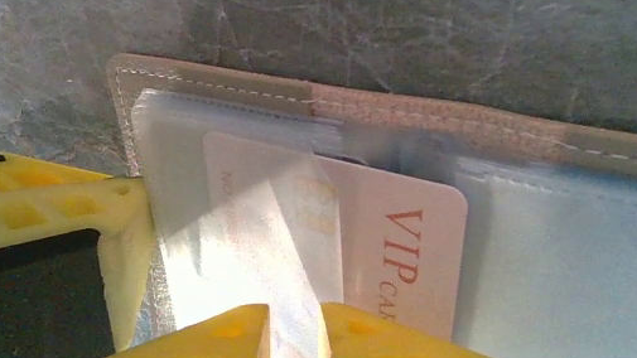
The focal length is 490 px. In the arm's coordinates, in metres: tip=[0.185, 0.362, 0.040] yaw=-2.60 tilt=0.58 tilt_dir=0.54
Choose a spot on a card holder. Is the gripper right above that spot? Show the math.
Card holder: at (574, 288)
Where the gripper would land: (327, 285)
Gap right in the image ≈ 0.042 m
Gap up in the image ≈ 0.017 m
Image right, in the arm's axes = (cos(yaw), sin(yaw)) = (cos(-2.60), sin(-2.60)) = (-0.857, -0.516)
Image up, in the arm's axes = (-sin(yaw), cos(yaw)) = (0.516, -0.857)
Move = gap right · image right + gap up · image up = 0.042 · (-0.857, -0.516) + 0.017 · (0.516, -0.857) = (-0.027, -0.036) m
Target = tip + move = (0.185, 0.362) + (-0.027, -0.036) = (0.158, 0.326) m
Length of the move = √((-0.027)² + (-0.036)²) = 0.045 m
Lined up (within 0.02 m)? 0.045 ≥ 0.02, so no
